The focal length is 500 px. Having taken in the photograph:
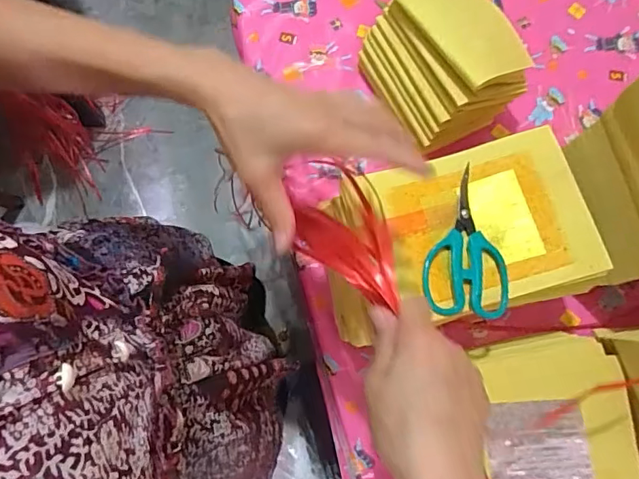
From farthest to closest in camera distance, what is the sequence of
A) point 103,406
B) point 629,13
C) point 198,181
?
point 198,181 → point 629,13 → point 103,406

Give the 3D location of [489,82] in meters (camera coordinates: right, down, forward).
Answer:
(0.175, -0.163, 0.522)

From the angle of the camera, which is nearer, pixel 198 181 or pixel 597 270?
pixel 597 270

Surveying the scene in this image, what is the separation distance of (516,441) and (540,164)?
0.955 feet

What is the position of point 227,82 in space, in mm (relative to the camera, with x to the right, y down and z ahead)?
(-59, -100, 312)

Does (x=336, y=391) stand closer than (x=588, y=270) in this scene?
No

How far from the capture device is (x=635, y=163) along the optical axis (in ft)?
1.585

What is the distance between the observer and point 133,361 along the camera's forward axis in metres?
0.300

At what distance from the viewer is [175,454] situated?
307 mm

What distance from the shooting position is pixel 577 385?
0.547 metres

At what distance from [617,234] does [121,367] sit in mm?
511

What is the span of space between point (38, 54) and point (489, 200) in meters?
0.422

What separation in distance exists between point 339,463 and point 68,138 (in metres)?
1.167

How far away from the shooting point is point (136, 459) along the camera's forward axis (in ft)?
0.855

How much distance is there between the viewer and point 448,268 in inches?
19.87

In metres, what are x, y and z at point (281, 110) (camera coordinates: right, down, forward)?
(-0.025, -0.083, 0.318)

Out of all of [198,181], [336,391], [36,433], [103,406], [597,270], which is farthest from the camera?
[198,181]

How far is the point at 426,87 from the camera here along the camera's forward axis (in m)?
0.579

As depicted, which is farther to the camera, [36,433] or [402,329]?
[402,329]

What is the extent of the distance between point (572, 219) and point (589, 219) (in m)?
0.014

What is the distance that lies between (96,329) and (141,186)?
1.193 metres

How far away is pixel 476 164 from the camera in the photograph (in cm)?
52.6

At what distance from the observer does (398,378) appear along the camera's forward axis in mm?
296
